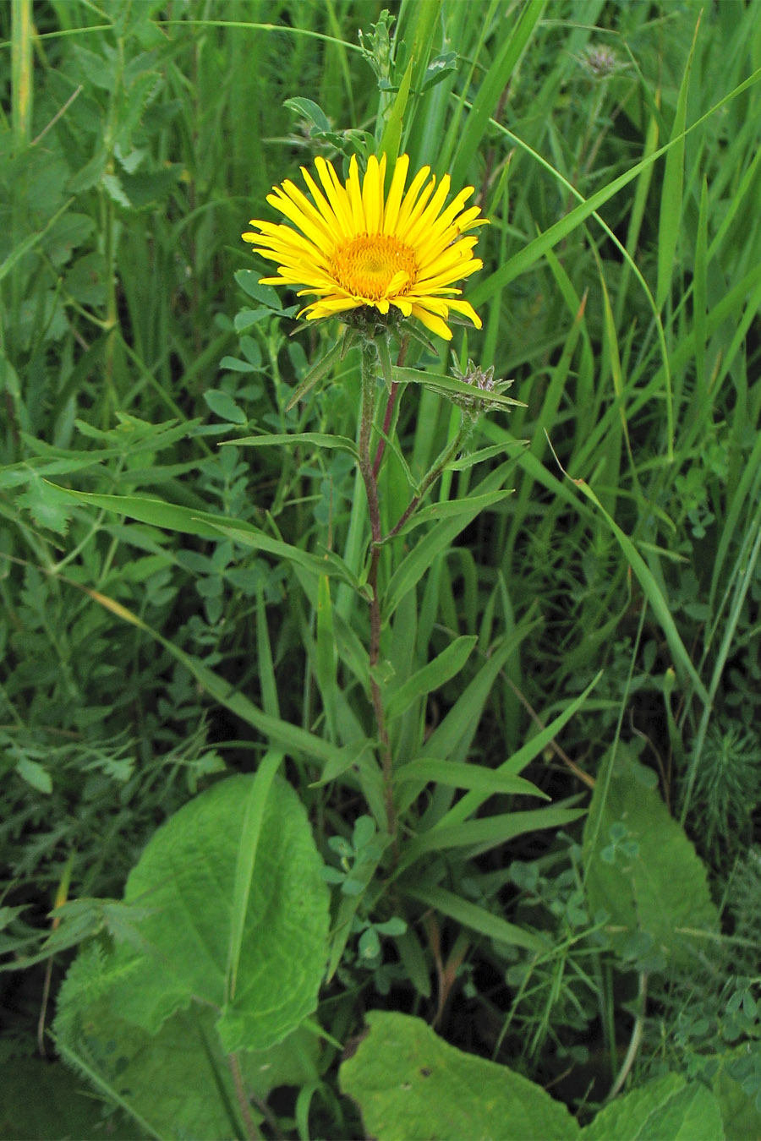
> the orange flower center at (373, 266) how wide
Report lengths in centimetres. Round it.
2 centimetres
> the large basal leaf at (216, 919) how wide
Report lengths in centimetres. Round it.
6 centimetres
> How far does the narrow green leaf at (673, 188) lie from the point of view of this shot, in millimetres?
325 millimetres
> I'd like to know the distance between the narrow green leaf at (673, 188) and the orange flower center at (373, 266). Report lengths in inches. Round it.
4 inches
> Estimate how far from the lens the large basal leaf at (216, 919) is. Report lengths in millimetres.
355 millimetres
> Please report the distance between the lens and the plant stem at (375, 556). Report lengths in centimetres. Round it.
29 centimetres
